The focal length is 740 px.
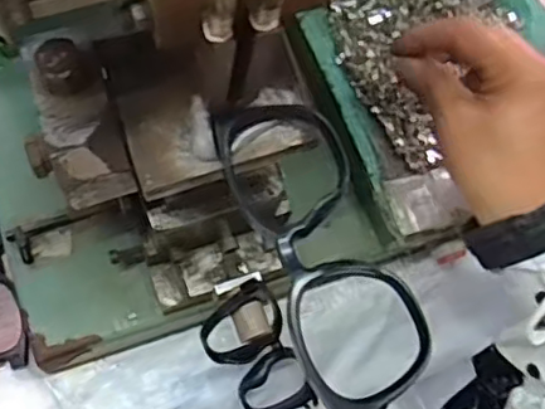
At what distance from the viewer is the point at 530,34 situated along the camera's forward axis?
0.489 metres

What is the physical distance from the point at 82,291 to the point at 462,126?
22.2 cm

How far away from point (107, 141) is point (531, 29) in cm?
30.8

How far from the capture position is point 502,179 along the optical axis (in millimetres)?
363

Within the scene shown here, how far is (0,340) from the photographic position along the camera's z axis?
444 millimetres

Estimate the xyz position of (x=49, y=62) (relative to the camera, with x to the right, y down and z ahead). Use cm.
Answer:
(-8.8, -5.6, 28.6)

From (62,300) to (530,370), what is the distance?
254mm

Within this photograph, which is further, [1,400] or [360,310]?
[360,310]

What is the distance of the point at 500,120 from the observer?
36.3cm

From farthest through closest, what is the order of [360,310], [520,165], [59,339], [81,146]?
[360,310]
[59,339]
[520,165]
[81,146]

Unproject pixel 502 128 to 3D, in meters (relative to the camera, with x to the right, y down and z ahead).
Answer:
(0.106, -0.035, 0.361)

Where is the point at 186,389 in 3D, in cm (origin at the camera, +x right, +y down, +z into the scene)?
(-5.2, 11.3, 44.8)

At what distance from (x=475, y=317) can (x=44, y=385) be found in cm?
29.1

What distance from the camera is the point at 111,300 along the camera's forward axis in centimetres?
41.7

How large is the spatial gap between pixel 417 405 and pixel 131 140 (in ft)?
1.450

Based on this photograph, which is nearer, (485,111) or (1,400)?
(485,111)

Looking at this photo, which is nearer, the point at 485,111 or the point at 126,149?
the point at 126,149

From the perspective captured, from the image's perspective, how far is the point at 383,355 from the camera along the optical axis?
0.492 metres

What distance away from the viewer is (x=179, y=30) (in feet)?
0.821

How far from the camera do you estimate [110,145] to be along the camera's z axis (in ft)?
0.983

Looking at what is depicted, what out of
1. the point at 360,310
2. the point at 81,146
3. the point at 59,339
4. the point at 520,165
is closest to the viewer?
the point at 81,146

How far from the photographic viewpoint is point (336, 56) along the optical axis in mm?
458

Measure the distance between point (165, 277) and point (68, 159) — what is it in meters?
0.133
